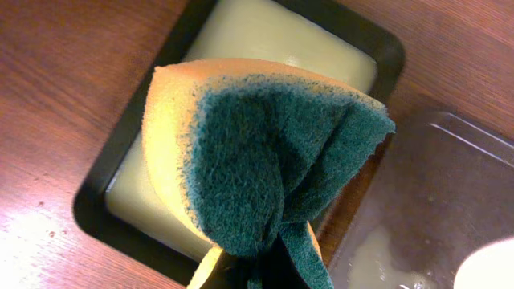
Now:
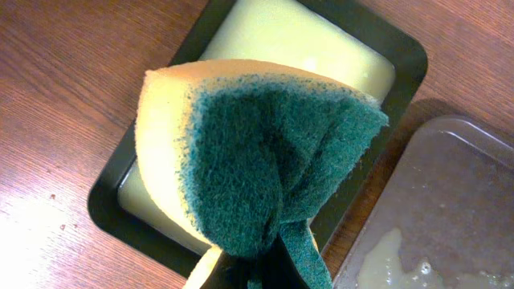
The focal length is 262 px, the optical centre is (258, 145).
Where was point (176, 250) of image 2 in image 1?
[164, 252]
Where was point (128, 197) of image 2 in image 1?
[115, 202]
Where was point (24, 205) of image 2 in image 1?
[13, 214]
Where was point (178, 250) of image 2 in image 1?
[167, 253]
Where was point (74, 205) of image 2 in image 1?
[62, 211]
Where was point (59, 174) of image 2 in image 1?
[47, 181]
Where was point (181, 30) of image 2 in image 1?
[163, 35]
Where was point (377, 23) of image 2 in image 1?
[355, 19]
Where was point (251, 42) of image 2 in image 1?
[232, 44]
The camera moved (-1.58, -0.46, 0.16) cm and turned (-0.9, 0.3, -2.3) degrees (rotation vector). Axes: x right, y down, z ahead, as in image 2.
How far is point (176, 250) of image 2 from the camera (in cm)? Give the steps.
Match in image 1: (164, 252)
Lens distortion: small
Without the rotation = (164, 252) rotated by (0.9, -0.3, 2.3) degrees = (159, 244)
Shift in x = 159 - 176 = -17 px
Pixels from centre = 159 - 258 = -99 px
Depth = (focal length * move right - pixels from centre * move ahead) / shift = (262 * (-1.58) - (-99) * 0.16) / (-17) = (-413.96 - (-15.84)) / (-17) = -398.12 / (-17) = 23.4 cm
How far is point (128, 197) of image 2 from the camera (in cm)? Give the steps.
Match in image 1: (115, 202)
Lens distortion: small
Without the rotation = (115, 202) rotated by (0.9, -0.3, 2.3) degrees = (112, 192)
Shift in x = 112 - 128 = -16 px
Pixels from centre = 112 - 258 = -146 px
Depth = (focal length * move right - pixels from centre * move ahead) / shift = (262 * (-1.58) - (-146) * 0.16) / (-16) = (-413.96 - (-23.36)) / (-16) = -390.6 / (-16) = 24.4 cm
